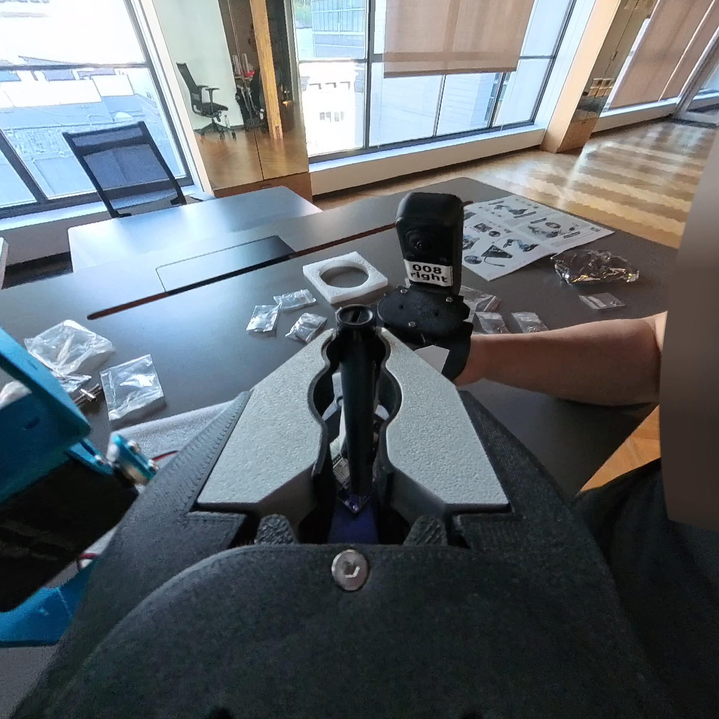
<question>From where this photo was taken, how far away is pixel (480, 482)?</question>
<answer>About 68 mm</answer>
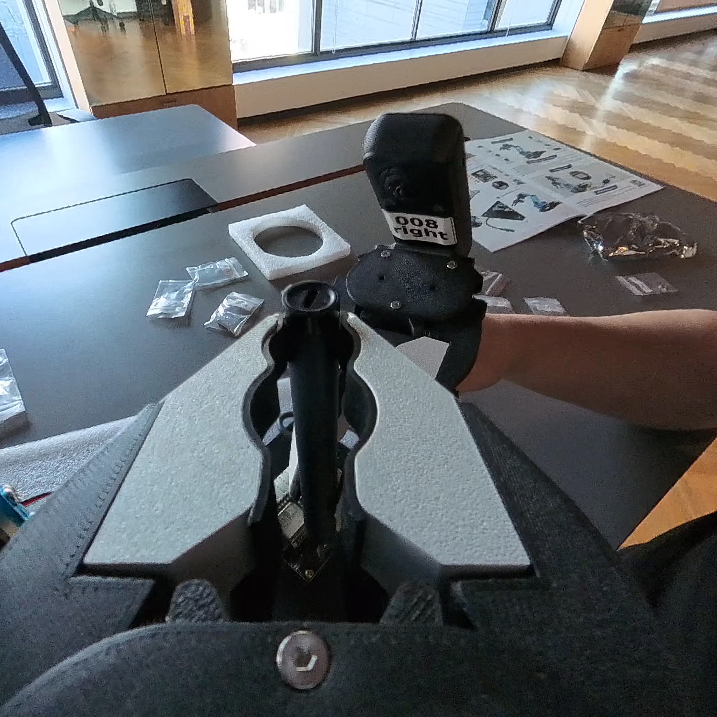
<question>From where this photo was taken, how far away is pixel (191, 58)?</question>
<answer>About 2619 mm</answer>
